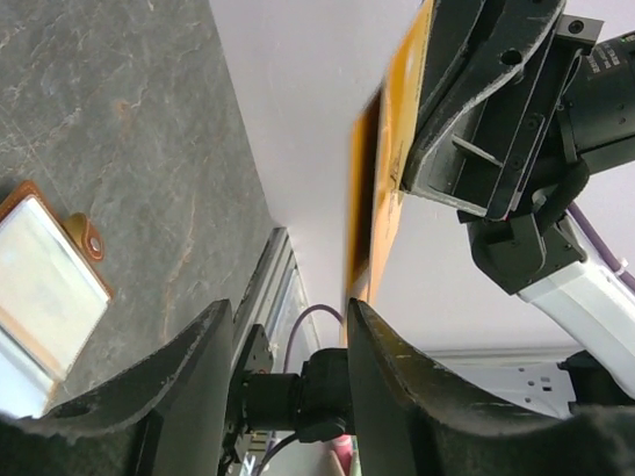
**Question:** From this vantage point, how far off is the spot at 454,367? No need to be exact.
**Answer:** About 85 cm.

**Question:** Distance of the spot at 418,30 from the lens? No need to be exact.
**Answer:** About 13 cm.

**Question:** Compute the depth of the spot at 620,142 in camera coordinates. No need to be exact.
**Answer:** About 30 cm.

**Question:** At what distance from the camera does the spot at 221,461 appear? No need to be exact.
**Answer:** About 49 cm.

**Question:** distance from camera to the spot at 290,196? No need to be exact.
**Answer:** About 75 cm.

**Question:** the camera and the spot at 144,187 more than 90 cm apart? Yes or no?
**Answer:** No.

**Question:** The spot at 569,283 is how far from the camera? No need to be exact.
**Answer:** About 36 cm.

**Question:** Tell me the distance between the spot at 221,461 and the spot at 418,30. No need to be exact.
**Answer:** About 47 cm.

